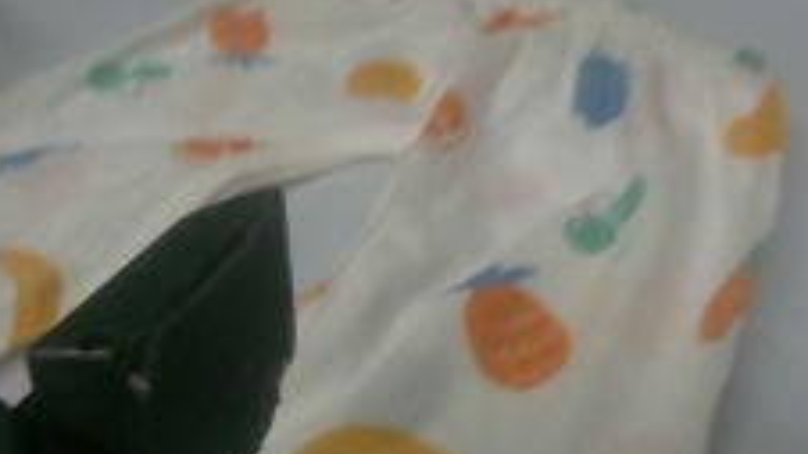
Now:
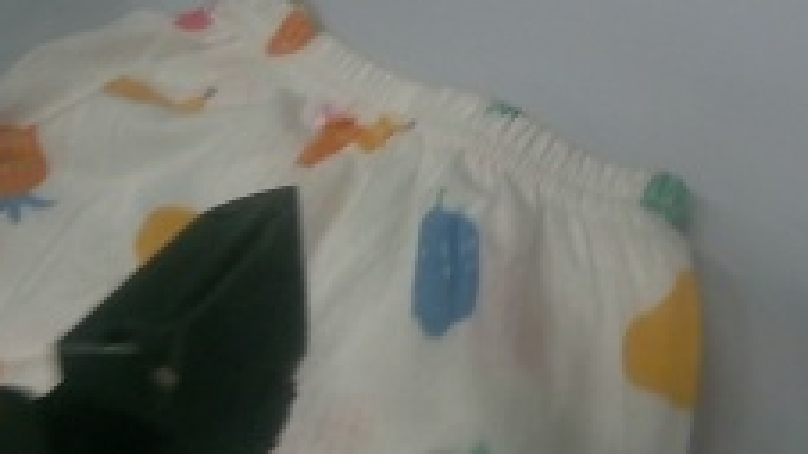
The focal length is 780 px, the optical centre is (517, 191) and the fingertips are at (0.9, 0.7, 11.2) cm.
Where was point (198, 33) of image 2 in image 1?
out of view
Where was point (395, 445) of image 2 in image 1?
[565, 192]
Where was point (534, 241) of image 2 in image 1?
[658, 79]
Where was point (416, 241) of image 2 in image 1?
[575, 74]
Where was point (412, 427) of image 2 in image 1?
[578, 180]
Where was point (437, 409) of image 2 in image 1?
[597, 168]
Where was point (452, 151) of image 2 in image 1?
[599, 25]
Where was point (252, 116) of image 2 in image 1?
[436, 8]
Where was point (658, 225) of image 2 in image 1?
[745, 73]
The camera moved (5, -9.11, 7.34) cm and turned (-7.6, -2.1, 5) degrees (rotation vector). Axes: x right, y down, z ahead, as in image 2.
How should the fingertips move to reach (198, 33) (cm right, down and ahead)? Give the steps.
Match in image 1: out of view, so can't triangulate
Depth by eye ≈ 26.3 cm
Right of the camera = (x − centre x) × depth ÷ focal length = (198 − 517) × 26.3 ÷ 780 = -10.8 cm
Down from the camera = (y − centre y) × depth ÷ focal length = (33 − 191) × 26.3 ÷ 780 = -5.3 cm
From the fingertips = (right, down, depth) − fingertips = (-10.8, -5.3, 26.3) − (0.9, 0.7, 11.2) = (-11.7, -6.0, 15.1) cm
Between the fingers? no
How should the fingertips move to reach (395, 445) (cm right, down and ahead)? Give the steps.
Match in image 1: (565, 192)
Lens distortion: small
Corrected for the turn = (565, 192) rotated by (7.6, 2.1, -5) degrees = (590, 82)
Shift in y = 82 − 445 = -363 px
Pixels from centre = 82 − 191 = -109 px
Depth = (focal length × move down − pixels from centre × move ahead) ÷ shift = (780 × (-9.11) − (-109) × 7.34) ÷ (-363) = (-7105.8 − (-800.06)) ÷ (-363) = -6305.74 ÷ (-363) = 17.4 cm
Right of the camera = (x − centre x) × depth ÷ focal length = (395 − 517) × 17.4 ÷ 780 = -2.7 cm
Down from the camera = (y − centre y) × depth ÷ focal length = (445 − 191) × 17.4 ÷ 780 = 5.7 cm
From the fingertips = (right, down, depth) − fingertips = (-2.7, 5.7, 17.4) − (0.9, 0.7, 11.2) = (-3.6, 5.0, 6.2) cm
Between the fingers? no
